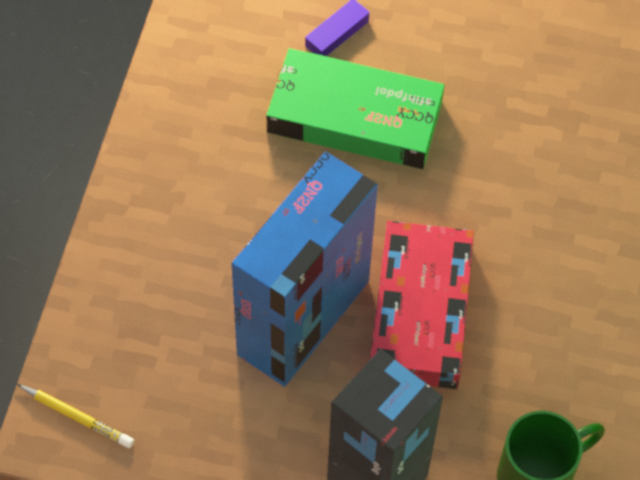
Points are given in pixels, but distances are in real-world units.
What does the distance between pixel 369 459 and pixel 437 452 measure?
0.17 m

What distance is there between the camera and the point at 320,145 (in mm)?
1992

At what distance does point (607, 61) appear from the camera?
205.3 cm

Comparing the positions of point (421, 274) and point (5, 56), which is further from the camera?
point (5, 56)

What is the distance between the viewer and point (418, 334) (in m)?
1.84

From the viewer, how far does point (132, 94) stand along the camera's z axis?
79.55 inches

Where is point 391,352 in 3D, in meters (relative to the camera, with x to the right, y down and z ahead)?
(0.073, 0.115, 1.832)

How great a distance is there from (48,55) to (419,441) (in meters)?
1.65

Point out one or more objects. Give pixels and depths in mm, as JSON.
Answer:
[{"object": "pen", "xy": [79, 416], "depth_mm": 1822}]

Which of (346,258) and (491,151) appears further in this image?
(491,151)

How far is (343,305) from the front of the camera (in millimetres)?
1874

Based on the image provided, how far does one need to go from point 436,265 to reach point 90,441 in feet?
1.32

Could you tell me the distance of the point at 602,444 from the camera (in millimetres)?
1828

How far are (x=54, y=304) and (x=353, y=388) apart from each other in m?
0.41

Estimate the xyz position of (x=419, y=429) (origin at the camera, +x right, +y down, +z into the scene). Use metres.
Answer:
(0.091, 0.173, 1.634)

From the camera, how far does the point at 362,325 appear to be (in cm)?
188.8

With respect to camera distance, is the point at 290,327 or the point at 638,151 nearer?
the point at 290,327

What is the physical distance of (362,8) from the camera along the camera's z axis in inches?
81.08
